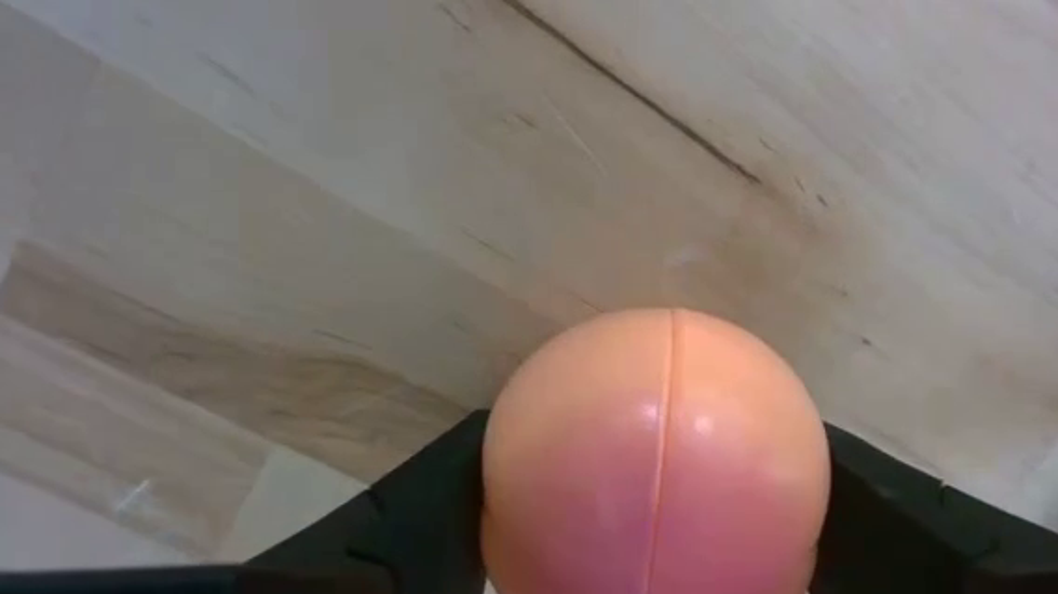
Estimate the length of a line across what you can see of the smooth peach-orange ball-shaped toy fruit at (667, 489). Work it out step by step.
Real span ≈ 4.6 cm
Opposite edges: (485, 489), (827, 489)
Span in the image = 827 − 485 = 342 px
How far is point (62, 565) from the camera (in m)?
0.11
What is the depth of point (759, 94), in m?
0.10
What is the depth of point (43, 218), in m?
0.09
